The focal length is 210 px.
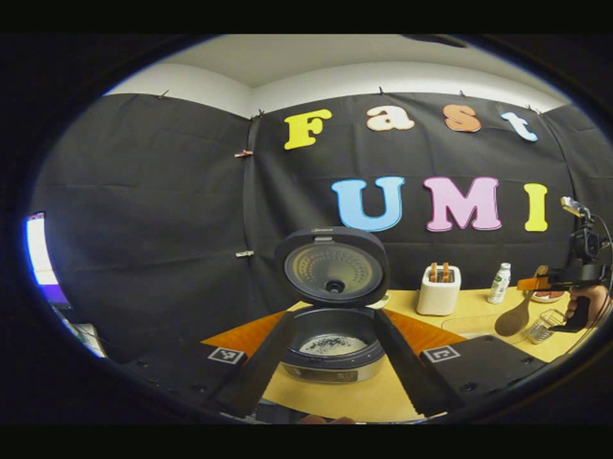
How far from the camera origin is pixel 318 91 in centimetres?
94.5

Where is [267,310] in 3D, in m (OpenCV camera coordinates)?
(-0.257, 0.574, 1.181)

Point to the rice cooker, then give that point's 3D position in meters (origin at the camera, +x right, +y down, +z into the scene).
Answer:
(332, 366), at (0.035, 0.260, 0.264)

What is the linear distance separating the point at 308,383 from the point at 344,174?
2.949 ft

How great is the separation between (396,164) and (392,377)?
870 mm

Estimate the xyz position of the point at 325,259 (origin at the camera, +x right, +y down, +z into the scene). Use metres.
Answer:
(0.040, 0.071, 0.420)

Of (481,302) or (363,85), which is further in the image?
(363,85)

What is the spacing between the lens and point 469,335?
0.365 m

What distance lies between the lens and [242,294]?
1.111 metres

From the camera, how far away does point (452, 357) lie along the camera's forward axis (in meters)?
0.054

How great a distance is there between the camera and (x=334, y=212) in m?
0.935

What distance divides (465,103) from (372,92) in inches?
19.52

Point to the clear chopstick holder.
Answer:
(544, 324)

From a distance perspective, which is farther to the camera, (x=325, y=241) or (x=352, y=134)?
(x=352, y=134)

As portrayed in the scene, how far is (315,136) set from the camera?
942 millimetres

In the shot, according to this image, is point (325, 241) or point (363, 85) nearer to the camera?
point (325, 241)

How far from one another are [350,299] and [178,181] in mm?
922

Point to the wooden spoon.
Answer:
(515,315)

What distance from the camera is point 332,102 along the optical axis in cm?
87.3

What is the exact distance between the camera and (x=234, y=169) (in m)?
1.088
